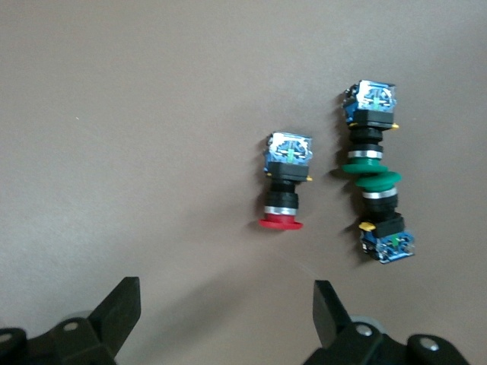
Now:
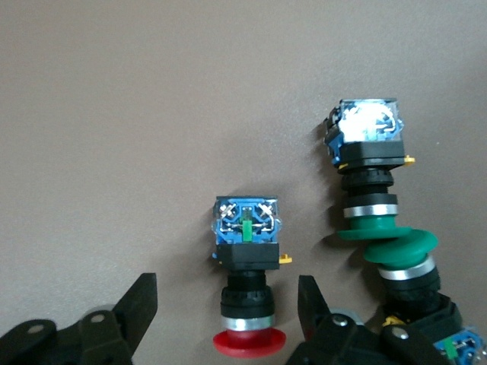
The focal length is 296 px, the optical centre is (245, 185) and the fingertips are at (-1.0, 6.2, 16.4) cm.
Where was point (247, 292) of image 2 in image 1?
[285, 192]
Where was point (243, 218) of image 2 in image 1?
[289, 147]
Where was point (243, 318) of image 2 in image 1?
[280, 206]
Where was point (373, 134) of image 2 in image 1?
[376, 106]
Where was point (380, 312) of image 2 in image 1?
[358, 221]
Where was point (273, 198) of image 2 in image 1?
[309, 137]
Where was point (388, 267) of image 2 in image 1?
[368, 190]
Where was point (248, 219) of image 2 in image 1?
[292, 148]
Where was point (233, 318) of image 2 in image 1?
[274, 206]
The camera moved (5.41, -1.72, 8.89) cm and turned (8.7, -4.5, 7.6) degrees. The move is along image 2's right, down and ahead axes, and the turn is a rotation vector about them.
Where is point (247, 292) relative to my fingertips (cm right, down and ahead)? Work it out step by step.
In image 1: (285, 192)
Lens distortion: small
With the camera's turn undone = (285, 192) rotated by (-8.7, 4.5, -7.6) degrees = (313, 231)
Parallax in x = 313 - 247 = 66 px
Pixels from centre = 313 - 245 = 68 px
Depth = (focal length × move right - pixels from centre × move ahead) / parallax = (296 × 5.41 - 68 × 8.89) / 66 = (1601.36 - 604.52) / 66 = 996.84 / 66 = 15.1 cm
Right of the camera = (x - centre x) × depth / focal length = (247 - 245) × 15.1 / 296 = 0.1 cm
Down from the camera = (y - centre y) × depth / focal length = (292 - 185) × 15.1 / 296 = 5.5 cm
Offset = (right, down, depth) - fingertips = (0.1, 5.5, 15.1) - (-1.0, 6.2, 16.4) = (1.1, -0.7, -1.3) cm
Between the fingers? yes
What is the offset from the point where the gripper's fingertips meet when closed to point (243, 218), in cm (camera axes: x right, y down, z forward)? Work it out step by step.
In image 1: (289, 147)
Lens distortion: small
With the camera's turn undone = (289, 147) rotated by (-8.7, 4.5, -7.6) degrees = (310, 185)
Parallax in x = 310 - 243 = 67 px
Pixels from centre = 310 - 245 = 65 px
Depth = (focal length × move right - pixels from centre × move ahead) / parallax = (296 × 5.41 - 65 × 8.89) / 67 = (1601.36 - 577.85) / 67 = 1023.51 / 67 = 15.3 cm
Right of the camera = (x - centre x) × depth / focal length = (243 - 245) × 15.3 / 296 = -0.1 cm
Down from the camera = (y - centre y) × depth / focal length = (218 - 185) × 15.3 / 296 = 1.7 cm
Offset = (right, down, depth) - fingertips = (-0.1, 1.7, 15.3) - (-1.0, 6.2, 16.4) = (0.9, -4.5, -1.1) cm
Between the fingers? no
